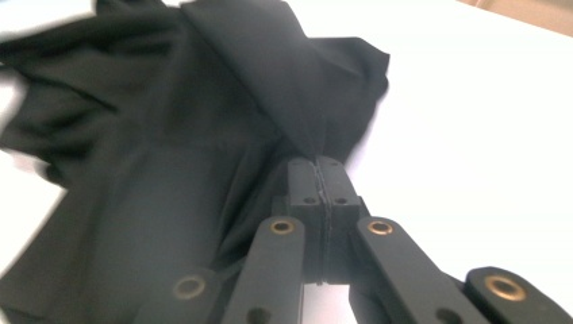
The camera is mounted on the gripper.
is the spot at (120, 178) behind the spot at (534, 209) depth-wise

No.

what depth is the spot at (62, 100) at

About 161 millimetres from the camera.

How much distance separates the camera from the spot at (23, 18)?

253 millimetres or so.

